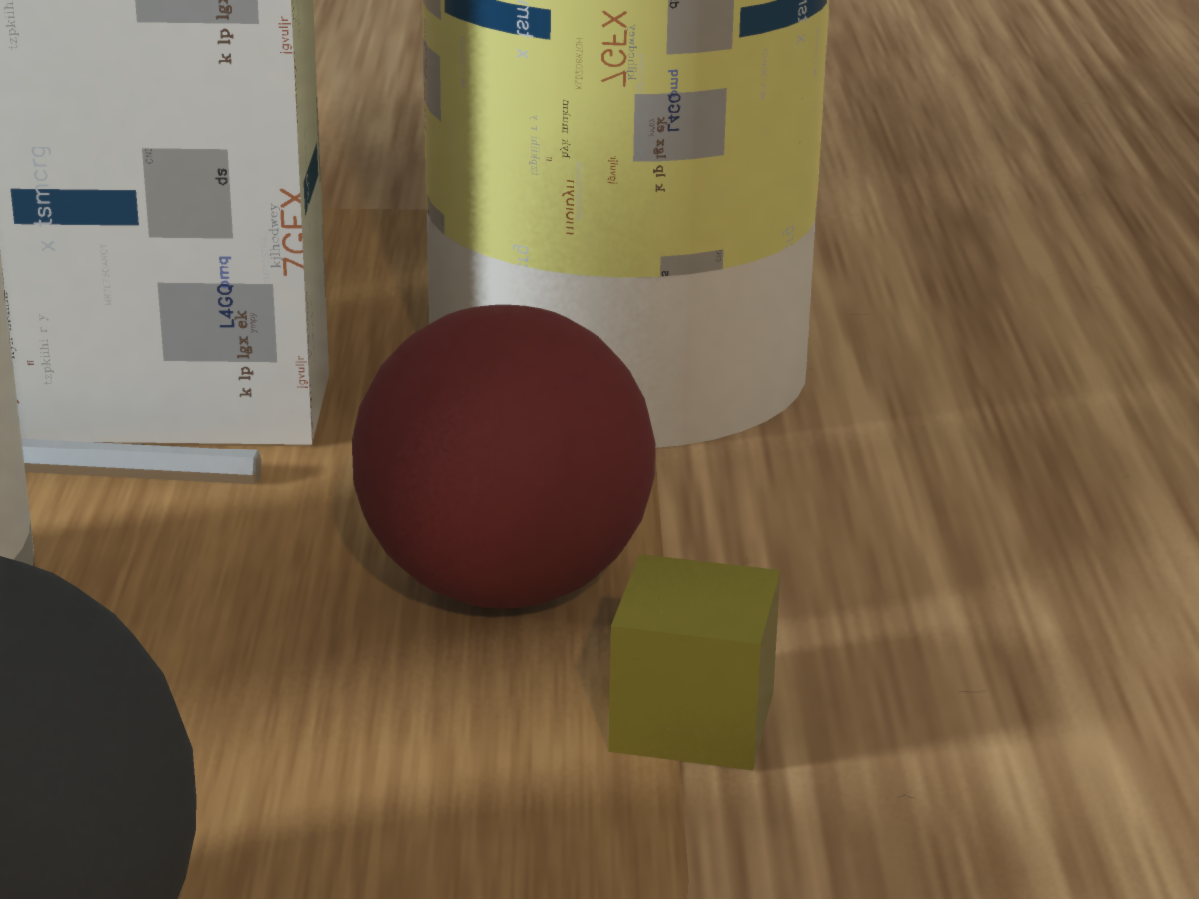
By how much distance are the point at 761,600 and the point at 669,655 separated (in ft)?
0.064

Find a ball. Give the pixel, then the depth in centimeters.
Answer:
(504, 455), 39.3 centimeters

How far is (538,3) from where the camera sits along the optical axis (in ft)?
1.470

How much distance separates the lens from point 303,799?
0.371m

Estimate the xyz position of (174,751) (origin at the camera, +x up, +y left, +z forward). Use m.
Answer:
(-0.041, 0.057, 0.303)

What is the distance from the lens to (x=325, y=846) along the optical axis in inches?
14.17

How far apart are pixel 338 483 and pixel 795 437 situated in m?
0.101

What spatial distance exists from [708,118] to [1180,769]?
0.162 meters

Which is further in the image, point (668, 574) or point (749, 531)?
point (749, 531)

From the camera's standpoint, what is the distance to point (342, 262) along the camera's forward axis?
582 millimetres

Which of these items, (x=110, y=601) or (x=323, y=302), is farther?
(x=323, y=302)

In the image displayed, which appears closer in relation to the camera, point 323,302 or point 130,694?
point 130,694

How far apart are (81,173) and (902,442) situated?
0.183 meters

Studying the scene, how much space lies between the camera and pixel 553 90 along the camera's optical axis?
0.455 meters

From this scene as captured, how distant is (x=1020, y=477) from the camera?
0.479 meters

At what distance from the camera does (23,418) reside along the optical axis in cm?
48.3

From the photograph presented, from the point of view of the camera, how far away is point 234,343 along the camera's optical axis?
0.475 metres

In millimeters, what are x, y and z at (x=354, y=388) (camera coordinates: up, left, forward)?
(14, 56, 514)
